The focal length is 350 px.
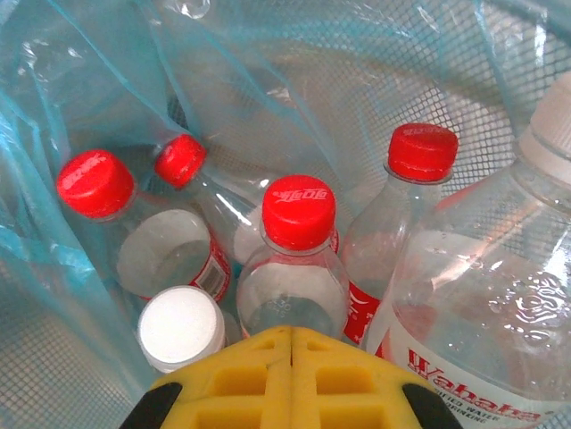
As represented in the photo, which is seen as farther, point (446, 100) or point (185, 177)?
point (185, 177)

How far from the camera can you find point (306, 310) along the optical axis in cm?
14.7

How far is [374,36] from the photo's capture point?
15.7 cm

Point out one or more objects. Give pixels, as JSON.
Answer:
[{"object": "white-capped bottle", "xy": [180, 326]}, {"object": "larger clear bottle", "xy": [482, 296]}]

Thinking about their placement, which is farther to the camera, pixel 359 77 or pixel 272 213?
pixel 359 77

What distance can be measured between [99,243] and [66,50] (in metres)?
0.09

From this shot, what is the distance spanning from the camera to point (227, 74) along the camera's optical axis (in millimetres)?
187

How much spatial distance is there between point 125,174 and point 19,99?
0.163 ft

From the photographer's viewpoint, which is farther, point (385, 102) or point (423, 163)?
point (385, 102)

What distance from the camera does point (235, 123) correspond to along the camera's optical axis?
207 millimetres

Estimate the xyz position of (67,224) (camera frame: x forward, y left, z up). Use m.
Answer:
(0.166, 0.102, -0.004)

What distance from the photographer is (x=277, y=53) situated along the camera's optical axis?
0.18 m

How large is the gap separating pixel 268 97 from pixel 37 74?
107mm

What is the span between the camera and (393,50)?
0.15m

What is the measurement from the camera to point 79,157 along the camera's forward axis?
164 millimetres

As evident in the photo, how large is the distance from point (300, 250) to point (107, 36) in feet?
0.41

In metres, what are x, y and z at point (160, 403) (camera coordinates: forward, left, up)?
(0.058, 0.020, -0.031)

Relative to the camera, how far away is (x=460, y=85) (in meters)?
0.14
